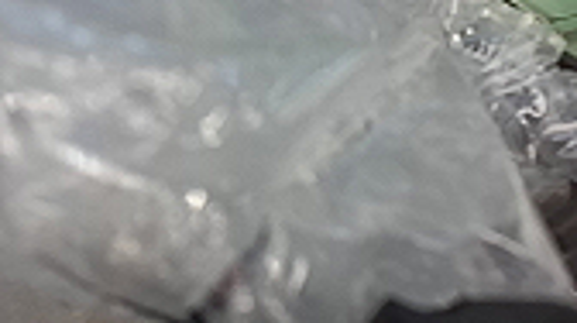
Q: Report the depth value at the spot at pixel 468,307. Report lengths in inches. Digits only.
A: 3.2
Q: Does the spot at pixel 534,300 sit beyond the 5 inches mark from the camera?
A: No.
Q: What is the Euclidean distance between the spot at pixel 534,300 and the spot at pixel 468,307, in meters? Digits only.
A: 0.020
